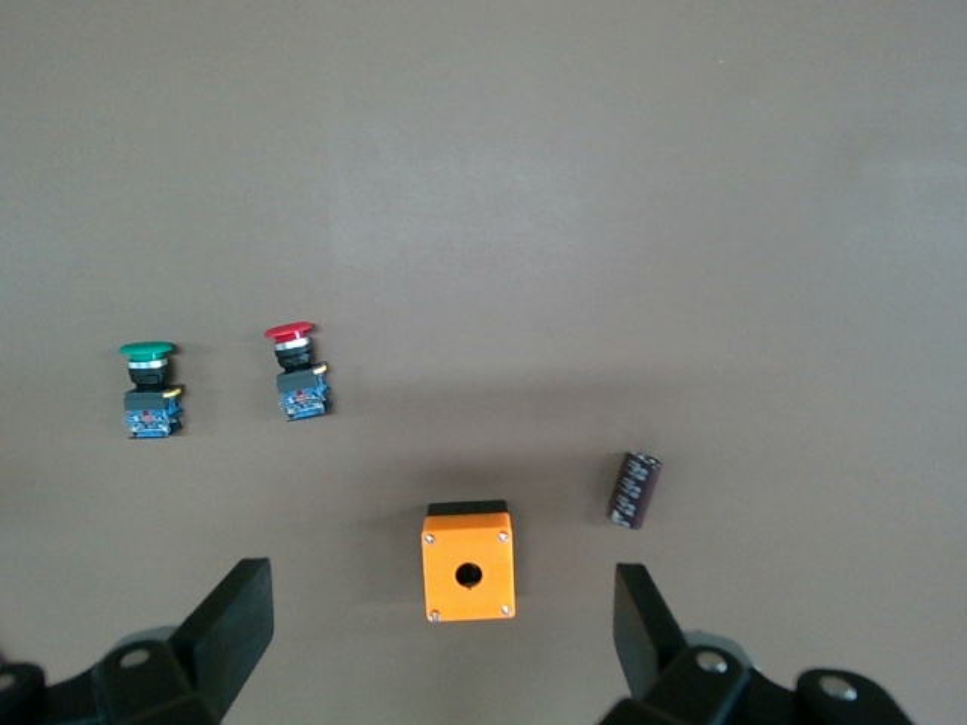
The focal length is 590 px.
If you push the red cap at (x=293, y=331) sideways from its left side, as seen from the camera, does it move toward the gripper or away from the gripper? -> toward the gripper
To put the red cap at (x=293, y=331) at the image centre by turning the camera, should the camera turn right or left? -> left
